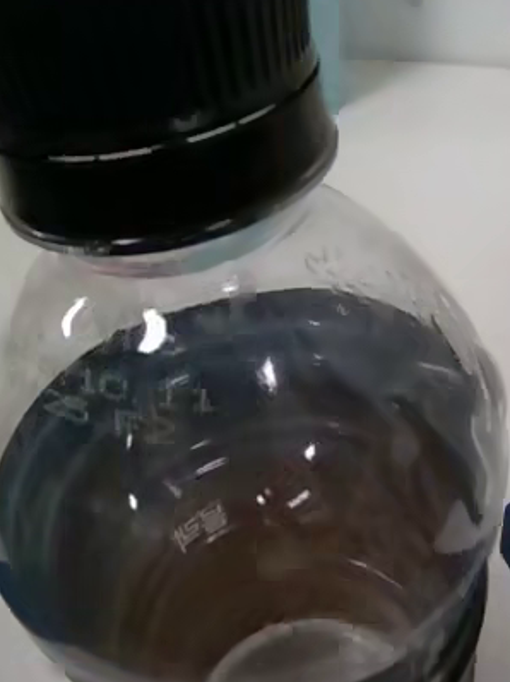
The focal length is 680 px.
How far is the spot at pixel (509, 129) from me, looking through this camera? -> 406 mm
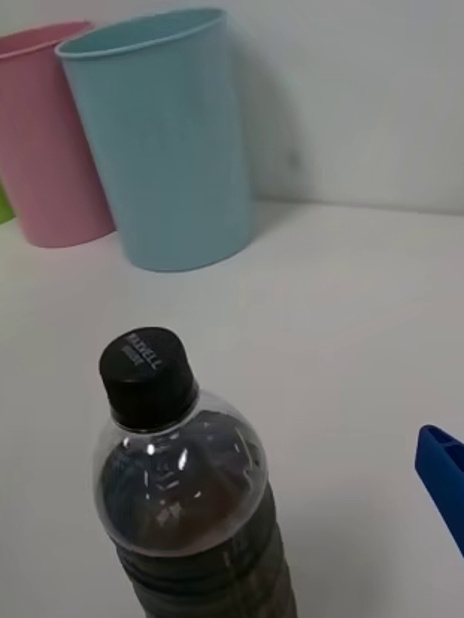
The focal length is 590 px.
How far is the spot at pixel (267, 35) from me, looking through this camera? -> 576 mm
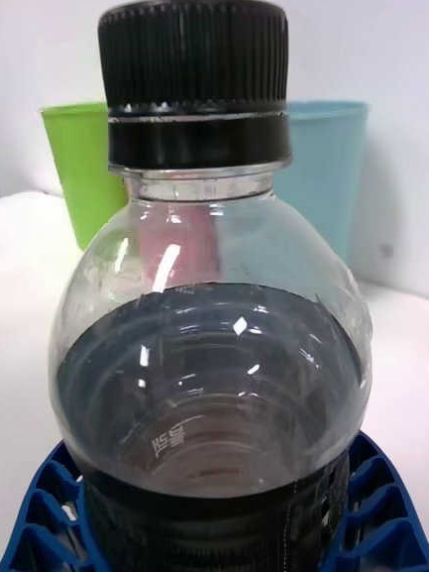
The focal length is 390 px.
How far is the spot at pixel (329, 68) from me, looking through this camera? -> 441 mm
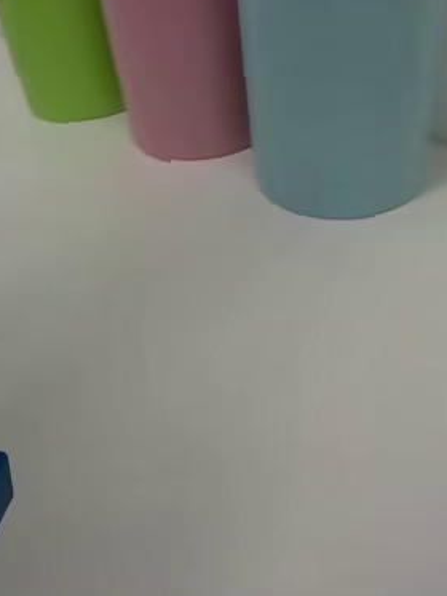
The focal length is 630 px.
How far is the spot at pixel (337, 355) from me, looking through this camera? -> 389 mm
